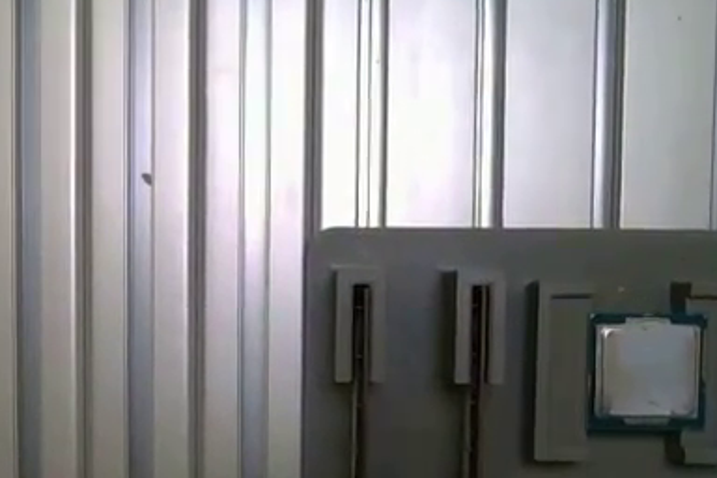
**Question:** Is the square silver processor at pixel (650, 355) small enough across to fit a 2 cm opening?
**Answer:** No

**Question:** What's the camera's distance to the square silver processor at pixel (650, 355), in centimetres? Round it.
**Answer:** The square silver processor at pixel (650, 355) sits about 23 cm away.

